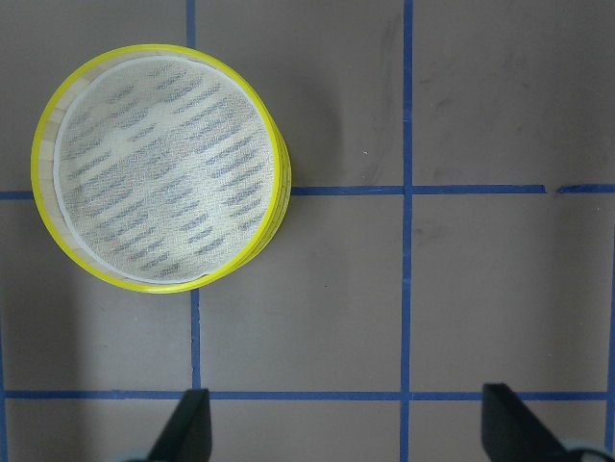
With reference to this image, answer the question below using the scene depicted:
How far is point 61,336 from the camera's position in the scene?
0.52 meters

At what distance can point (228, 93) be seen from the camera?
40.4 centimetres

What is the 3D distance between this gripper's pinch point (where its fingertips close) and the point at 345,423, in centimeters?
39.8

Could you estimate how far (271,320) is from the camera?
0.51m

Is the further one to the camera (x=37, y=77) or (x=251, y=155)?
(x=37, y=77)

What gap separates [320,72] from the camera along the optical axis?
1.615ft

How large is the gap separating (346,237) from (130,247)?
0.745ft

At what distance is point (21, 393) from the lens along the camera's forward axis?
529mm

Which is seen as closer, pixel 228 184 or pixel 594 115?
pixel 228 184

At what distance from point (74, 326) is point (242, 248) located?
0.28 metres

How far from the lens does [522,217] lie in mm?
497

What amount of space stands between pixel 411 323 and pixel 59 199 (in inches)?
15.23

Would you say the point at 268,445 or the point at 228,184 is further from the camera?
the point at 268,445

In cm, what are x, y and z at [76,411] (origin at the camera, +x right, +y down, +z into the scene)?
(-28.3, 21.9, 52.8)

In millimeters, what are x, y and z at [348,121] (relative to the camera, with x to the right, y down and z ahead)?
(39, -118, 495)

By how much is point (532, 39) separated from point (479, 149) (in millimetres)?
131

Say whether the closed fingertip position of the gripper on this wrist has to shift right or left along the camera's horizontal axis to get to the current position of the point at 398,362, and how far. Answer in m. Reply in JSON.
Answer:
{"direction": "right", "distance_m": 0.087}

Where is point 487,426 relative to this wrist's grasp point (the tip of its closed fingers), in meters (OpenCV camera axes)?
(0.045, 0.003, -0.018)

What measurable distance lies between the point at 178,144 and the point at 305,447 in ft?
1.22

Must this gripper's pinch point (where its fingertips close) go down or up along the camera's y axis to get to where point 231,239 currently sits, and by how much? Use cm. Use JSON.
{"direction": "up", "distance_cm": 5.0}

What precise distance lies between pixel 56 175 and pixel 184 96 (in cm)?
13.9

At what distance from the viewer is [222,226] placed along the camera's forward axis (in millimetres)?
419

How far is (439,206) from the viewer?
49.8 centimetres

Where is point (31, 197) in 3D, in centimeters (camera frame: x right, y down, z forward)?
(-32.6, -3.5, 51.2)

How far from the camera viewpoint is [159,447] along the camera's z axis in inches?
4.34
